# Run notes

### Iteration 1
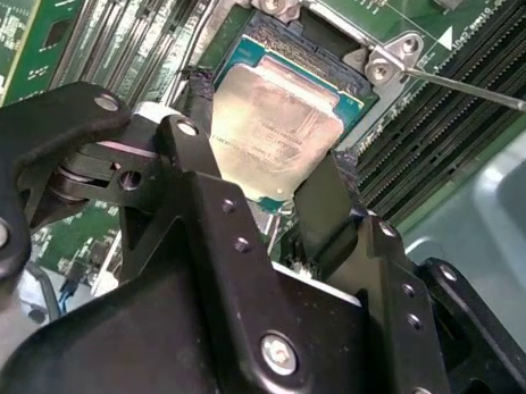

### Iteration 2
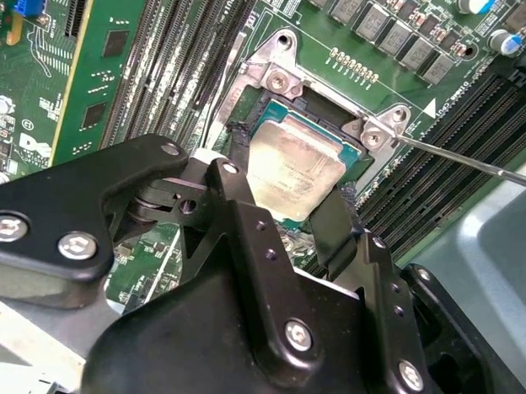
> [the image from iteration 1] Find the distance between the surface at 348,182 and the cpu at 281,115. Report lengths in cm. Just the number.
2.9
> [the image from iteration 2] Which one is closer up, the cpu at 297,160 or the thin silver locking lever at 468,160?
thin silver locking lever

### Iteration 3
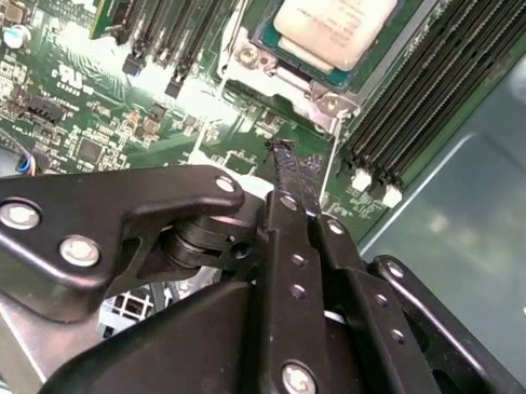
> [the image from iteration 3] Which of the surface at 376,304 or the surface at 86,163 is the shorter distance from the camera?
surface at 376,304

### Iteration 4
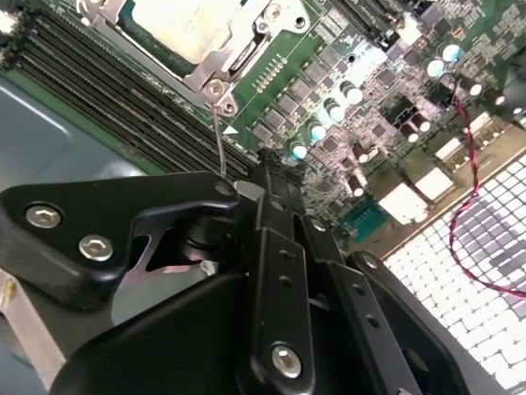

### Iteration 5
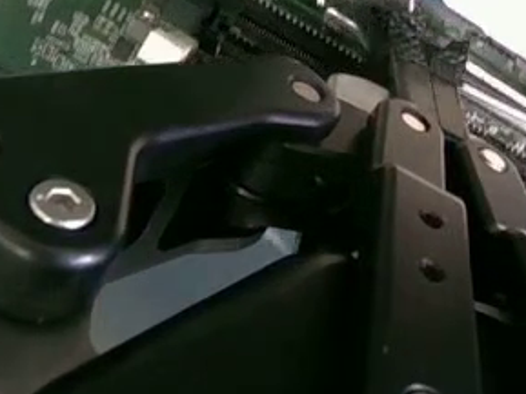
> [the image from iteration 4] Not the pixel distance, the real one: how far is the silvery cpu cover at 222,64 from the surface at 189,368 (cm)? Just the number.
15.6
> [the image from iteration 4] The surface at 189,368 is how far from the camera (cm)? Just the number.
6.0
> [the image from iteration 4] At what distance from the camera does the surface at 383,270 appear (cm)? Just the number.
11.7
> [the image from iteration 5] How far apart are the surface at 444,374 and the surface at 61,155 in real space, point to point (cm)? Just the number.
4.6
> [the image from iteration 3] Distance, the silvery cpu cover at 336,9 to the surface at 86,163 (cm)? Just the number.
14.9
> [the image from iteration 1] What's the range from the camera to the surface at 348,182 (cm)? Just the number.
14.1
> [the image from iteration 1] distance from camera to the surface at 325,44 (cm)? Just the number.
16.0
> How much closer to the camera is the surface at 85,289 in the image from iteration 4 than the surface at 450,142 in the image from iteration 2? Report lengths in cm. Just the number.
7.8
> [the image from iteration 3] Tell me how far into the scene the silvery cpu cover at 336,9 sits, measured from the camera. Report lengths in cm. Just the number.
18.6
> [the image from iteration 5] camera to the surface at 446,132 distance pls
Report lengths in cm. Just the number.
12.2
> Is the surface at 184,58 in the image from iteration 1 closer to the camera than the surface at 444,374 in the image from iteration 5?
No.
